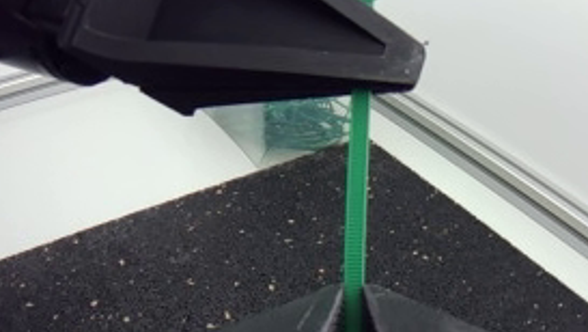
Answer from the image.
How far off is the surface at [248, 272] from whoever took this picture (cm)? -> 44.2 centimeters.
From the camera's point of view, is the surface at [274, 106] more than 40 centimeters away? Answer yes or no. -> Yes.
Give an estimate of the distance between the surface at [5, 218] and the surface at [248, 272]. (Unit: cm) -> About 28.9 centimeters, straight-line.
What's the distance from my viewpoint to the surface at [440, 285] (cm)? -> Somewhere near 44.2 centimeters.
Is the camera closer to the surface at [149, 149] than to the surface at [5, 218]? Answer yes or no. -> No.
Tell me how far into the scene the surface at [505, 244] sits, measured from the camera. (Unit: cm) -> Depth: 49.3 centimeters.
